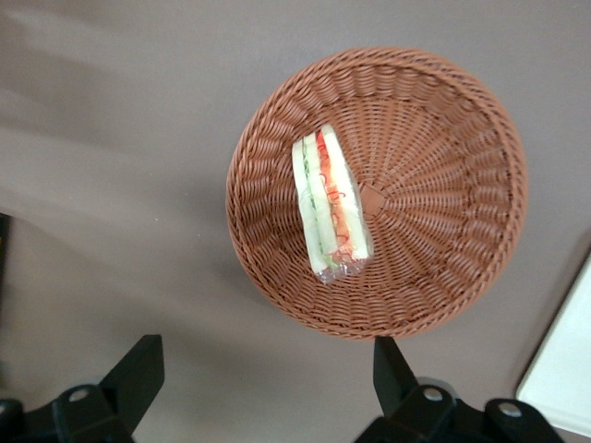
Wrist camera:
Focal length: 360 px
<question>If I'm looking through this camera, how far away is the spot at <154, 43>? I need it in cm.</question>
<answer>It's roughly 37.8 cm from the lens.</answer>
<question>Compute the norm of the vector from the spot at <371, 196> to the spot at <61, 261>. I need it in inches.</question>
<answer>I'd say 15.1 in.</answer>
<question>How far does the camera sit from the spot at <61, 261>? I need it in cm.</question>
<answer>About 44.0 cm from the camera.</answer>
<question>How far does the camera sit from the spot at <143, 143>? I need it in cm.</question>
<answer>It's roughly 40.3 cm from the lens.</answer>
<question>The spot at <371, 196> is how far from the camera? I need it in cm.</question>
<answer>Its depth is about 38.7 cm.</answer>
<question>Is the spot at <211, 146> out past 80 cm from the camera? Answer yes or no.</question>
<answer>No</answer>
